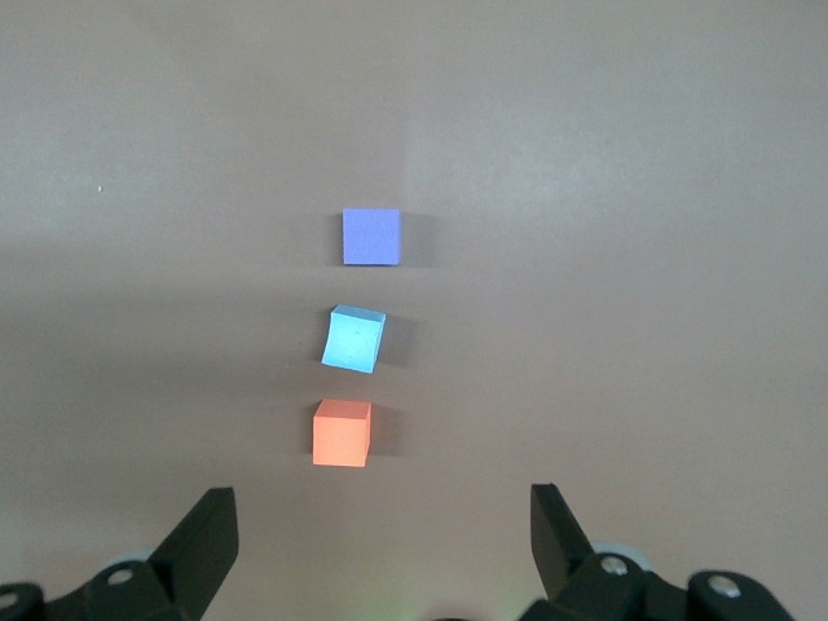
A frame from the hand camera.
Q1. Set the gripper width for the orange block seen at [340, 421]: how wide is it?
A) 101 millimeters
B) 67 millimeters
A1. B) 67 millimeters

